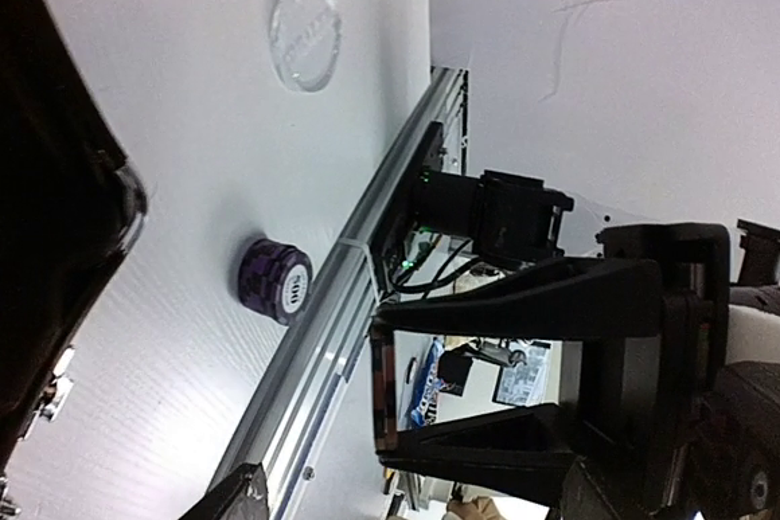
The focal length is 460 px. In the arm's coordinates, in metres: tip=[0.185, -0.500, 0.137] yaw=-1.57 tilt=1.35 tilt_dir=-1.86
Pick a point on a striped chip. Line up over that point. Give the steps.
Striped chip: pixel (383, 390)
Where the gripper would land: (48, 358)
Error right in the picture: about 0.028 m
Error up in the picture: about -0.006 m
Picture right, in the arm's axes = (cos(yaw), sin(yaw)) = (cos(-1.57), sin(-1.57)) = (0.001, -1.000)
Picture up, in the arm's axes = (-sin(yaw), cos(yaw)) = (1.000, 0.001)
Move = error right * picture right + error up * picture up = 0.028 * (0.001, -1.000) + (-0.006) * (1.000, 0.001) = (-0.006, -0.028) m
New position = tip + move = (0.185, -0.500) + (-0.006, -0.028) = (0.179, -0.528) m
Length of the move = sqrt((-0.006)^2 + (-0.028)^2) = 0.029 m
Lined up already (within 0.02 m)? 0.029 >= 0.02, so no
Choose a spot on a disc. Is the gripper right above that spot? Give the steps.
Disc: pixel (308, 36)
Where the gripper would land: (48, 358)
Error right in the picture: about 0.192 m
Error up in the picture: about 0.042 m
Picture right, in the arm's axes = (cos(yaw), sin(yaw)) = (cos(-1.57), sin(-1.57)) = (0.001, -1.000)
Picture up, in the arm's axes = (-sin(yaw), cos(yaw)) = (1.000, 0.001)
Move = error right * picture right + error up * picture up = 0.192 * (0.001, -1.000) + 0.042 * (1.000, 0.001) = (0.042, -0.192) m
New position = tip + move = (0.185, -0.500) + (0.042, -0.192) = (0.227, -0.692) m
Length of the move = sqrt(0.042^2 + (-0.192)^2) = 0.197 m
Lined up (within 0.02 m)? 0.197 >= 0.02, so no
